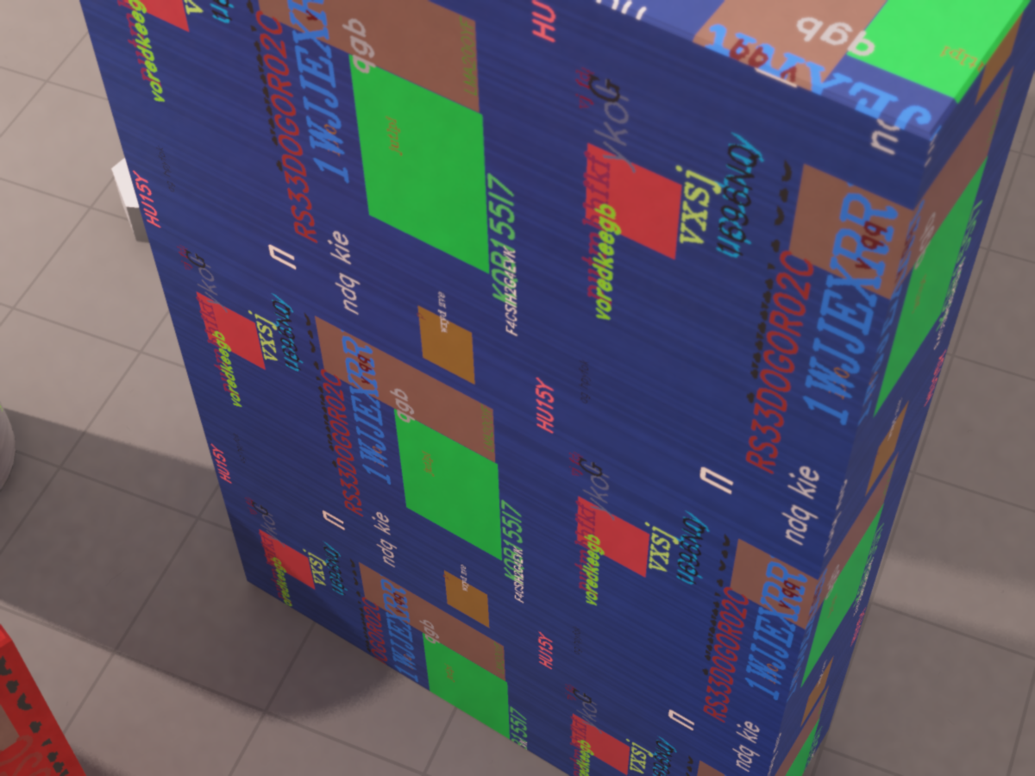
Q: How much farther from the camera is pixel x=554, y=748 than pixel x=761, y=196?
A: 23.3 cm.
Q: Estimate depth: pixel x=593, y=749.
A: 50.1 cm.
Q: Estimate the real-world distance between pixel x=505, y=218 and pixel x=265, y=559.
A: 24.5 cm.
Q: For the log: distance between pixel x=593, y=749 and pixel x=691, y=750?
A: 4.8 cm.
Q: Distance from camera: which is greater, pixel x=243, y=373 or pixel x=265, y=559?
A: Pixel x=265, y=559.
